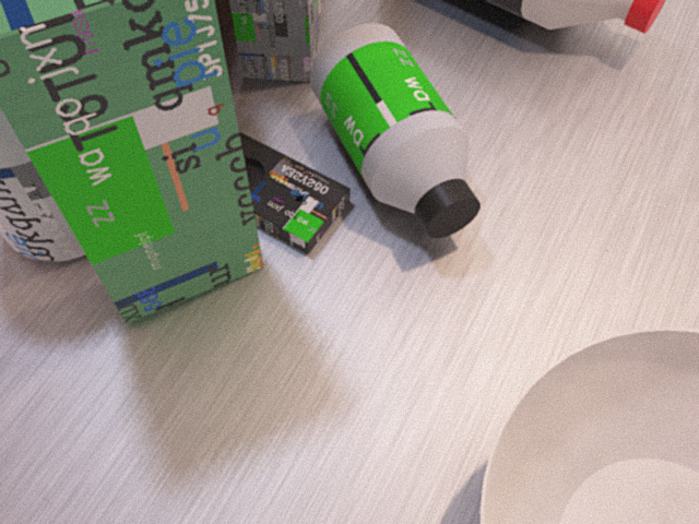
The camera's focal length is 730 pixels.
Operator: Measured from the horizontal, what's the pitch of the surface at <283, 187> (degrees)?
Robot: 0
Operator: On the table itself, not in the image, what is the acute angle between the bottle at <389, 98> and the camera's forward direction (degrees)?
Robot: 25
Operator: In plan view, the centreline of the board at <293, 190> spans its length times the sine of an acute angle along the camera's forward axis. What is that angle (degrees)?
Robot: 32
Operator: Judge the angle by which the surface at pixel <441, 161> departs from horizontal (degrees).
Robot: 35
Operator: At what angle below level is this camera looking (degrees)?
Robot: 59
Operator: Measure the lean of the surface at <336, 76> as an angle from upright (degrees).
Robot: 42
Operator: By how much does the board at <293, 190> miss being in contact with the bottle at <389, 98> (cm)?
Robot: 0.9
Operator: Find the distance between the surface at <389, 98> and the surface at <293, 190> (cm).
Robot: 7.0
